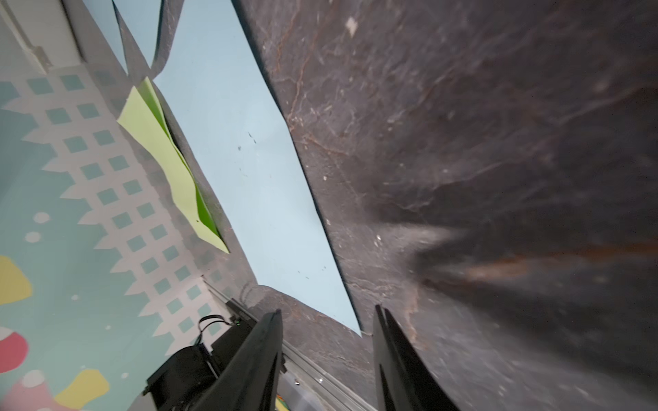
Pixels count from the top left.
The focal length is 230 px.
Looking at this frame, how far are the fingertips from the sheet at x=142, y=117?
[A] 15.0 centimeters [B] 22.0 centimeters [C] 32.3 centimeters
[C] 32.3 centimeters
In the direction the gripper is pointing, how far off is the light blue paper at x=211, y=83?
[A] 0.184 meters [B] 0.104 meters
[B] 0.104 meters
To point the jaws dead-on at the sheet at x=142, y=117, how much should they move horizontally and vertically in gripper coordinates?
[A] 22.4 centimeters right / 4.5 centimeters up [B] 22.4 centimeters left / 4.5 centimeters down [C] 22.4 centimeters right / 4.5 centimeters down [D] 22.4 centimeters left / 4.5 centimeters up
[D] 22.4 centimeters left / 4.5 centimeters up
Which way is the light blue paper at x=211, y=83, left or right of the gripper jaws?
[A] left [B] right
[A] left
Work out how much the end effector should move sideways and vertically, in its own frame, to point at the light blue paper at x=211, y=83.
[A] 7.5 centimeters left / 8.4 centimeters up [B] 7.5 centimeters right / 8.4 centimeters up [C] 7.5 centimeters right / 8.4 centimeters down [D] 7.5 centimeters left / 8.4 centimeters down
[A] 7.5 centimeters left / 8.4 centimeters up
